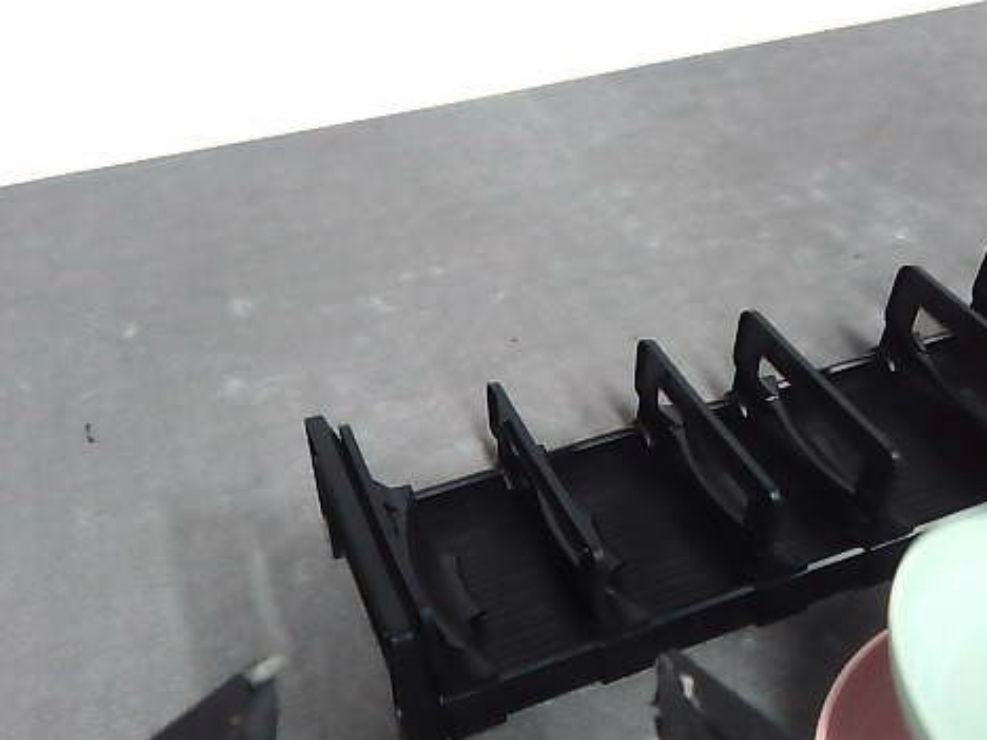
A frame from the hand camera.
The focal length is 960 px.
> If the camera turned away from the black rack at (709, 479) by mistake, from which edge of the view would the black rack at (709, 479) leave, left or right?
Right
> Suppose a sheet of paper hides the photo's right half. Would most of the black rack at (709, 479) be hidden?
Yes
